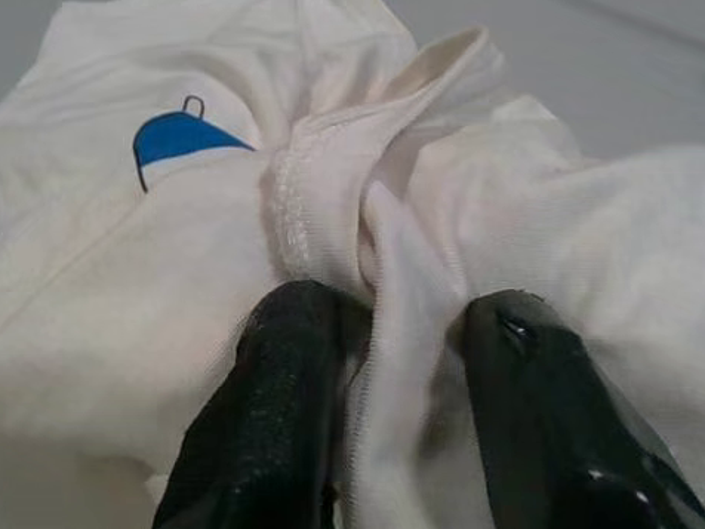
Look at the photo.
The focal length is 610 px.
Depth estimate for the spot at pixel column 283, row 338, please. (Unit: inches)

~2.9 inches.

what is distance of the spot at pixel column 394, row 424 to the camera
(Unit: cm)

~8.6 centimeters.

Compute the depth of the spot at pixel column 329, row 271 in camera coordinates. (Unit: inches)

~3.8 inches.

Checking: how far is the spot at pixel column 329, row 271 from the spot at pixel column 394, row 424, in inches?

~1.0 inches.

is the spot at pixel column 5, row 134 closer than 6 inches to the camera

No.

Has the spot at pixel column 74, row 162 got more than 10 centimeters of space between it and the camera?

Yes.

